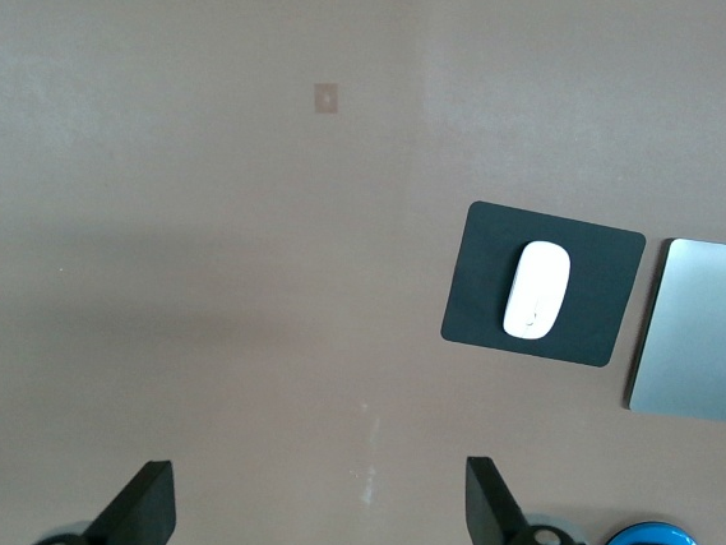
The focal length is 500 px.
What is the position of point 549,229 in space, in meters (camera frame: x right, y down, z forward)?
(0.208, -0.048, 0.556)

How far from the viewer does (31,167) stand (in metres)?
0.518

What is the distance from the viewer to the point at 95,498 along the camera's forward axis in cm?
59.2

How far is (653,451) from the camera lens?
2.008 ft

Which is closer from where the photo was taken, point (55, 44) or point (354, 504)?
point (55, 44)

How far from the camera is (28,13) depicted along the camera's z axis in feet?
1.612

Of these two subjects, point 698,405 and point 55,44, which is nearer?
point 55,44

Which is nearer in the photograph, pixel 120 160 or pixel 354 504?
pixel 120 160

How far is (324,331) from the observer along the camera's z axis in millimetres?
566

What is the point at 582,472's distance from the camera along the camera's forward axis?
614 millimetres

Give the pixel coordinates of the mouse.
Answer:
(537, 291)

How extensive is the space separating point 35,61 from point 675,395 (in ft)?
2.633

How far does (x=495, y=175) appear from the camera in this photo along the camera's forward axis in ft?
1.781

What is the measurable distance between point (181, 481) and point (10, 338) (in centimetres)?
25.9

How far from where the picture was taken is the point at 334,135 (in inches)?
20.74

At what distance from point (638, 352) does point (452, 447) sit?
0.248 meters

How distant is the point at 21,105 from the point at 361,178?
363 mm

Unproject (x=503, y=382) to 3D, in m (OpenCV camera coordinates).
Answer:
(0.166, 0.131, 0.588)
